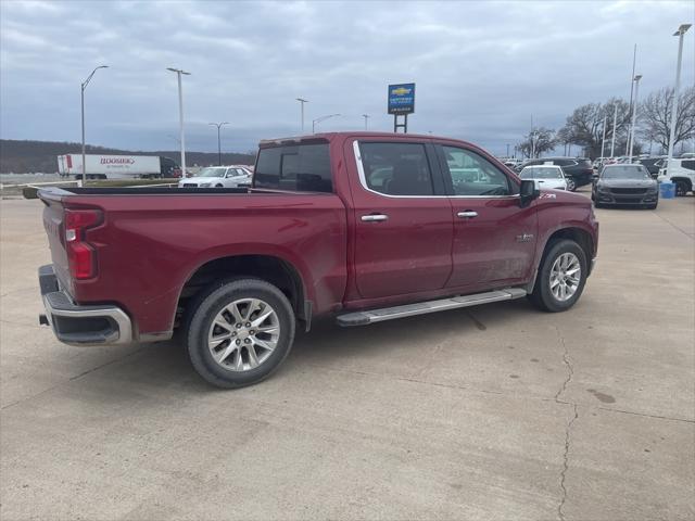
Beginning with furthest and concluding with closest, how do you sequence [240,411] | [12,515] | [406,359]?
1. [406,359]
2. [240,411]
3. [12,515]

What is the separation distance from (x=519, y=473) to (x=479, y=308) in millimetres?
3413

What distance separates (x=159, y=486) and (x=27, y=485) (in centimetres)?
69

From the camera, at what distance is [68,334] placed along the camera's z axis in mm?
3562

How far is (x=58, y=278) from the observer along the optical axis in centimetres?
423

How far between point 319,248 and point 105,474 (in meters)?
2.08

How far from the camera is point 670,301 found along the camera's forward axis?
6551mm

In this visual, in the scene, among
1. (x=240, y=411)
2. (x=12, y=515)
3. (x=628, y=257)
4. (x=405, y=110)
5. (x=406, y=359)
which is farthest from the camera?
(x=405, y=110)

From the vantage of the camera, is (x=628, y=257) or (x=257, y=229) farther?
(x=628, y=257)

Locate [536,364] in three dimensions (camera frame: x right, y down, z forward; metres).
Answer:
(1.58, 0.86, 4.55)

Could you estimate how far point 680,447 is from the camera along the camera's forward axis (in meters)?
3.24

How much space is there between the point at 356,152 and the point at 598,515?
3106 millimetres

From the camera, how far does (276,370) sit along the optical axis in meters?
4.34

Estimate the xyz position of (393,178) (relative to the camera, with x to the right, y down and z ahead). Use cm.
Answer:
(40, -71, 473)

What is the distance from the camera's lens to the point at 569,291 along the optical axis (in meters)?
6.16

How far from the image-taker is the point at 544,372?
4.36m

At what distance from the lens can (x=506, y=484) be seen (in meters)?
2.88

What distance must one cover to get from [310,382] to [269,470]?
4.00 feet

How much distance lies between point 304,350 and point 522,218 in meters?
2.54

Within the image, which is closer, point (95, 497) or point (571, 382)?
point (95, 497)

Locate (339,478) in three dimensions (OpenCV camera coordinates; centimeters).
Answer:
(-4, 117, 294)

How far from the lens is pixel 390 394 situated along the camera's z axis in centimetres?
398

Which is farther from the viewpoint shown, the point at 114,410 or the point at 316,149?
the point at 316,149
